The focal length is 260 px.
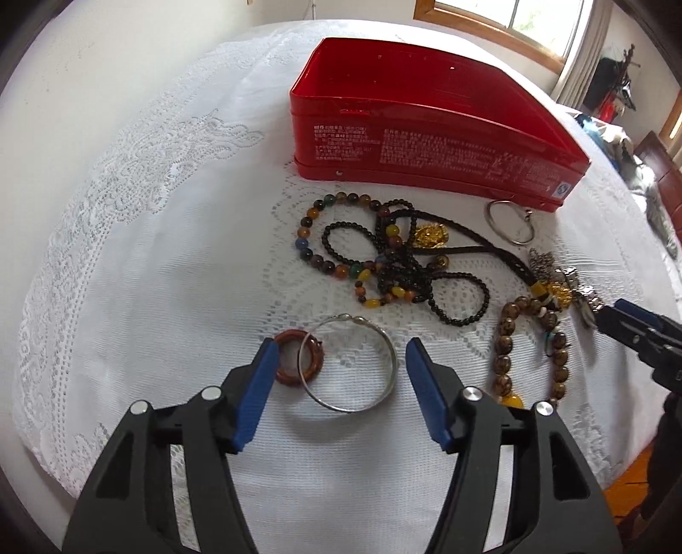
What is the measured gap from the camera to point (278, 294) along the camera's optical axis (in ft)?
0.470

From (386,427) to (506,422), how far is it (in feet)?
0.210

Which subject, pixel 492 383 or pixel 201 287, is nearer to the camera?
pixel 492 383

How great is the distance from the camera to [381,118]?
0.445 feet

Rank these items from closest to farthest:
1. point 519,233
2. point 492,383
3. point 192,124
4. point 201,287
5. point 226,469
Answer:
point 226,469, point 492,383, point 201,287, point 519,233, point 192,124

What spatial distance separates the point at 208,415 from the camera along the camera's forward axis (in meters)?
0.063

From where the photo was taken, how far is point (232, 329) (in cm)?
13.4

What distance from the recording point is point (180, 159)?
20.6 cm

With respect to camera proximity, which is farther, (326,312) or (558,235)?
(558,235)

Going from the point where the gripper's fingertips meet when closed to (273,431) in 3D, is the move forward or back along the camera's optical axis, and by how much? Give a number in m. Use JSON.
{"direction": "back", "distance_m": 0.020}

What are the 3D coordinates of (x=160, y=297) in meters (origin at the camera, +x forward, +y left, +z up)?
(0.141, 0.118, -0.011)

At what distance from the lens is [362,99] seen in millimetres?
125

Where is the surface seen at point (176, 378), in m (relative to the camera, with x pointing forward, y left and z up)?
(0.119, 0.093, -0.055)

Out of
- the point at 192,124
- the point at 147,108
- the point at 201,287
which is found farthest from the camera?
the point at 147,108

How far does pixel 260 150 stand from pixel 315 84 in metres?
0.111

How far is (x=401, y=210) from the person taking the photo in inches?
6.56

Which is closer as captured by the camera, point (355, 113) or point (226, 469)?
point (226, 469)

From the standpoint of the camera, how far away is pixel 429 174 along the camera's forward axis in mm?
172

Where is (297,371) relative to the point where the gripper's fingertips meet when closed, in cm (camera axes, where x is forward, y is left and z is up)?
(-0.8, 2.2, -1.0)

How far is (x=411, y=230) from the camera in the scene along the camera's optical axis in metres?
0.160

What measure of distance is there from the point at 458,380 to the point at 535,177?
0.178 meters

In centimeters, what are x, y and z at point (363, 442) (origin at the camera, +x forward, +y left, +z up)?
(10.9, -1.0, -7.8)

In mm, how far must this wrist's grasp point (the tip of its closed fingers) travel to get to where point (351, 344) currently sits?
6

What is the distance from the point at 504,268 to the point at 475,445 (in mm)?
136

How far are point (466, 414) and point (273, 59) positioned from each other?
0.555 metres

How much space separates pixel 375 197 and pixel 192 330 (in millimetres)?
147

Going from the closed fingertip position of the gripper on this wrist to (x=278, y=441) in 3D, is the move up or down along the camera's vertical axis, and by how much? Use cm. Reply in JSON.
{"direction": "down", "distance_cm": 4.3}
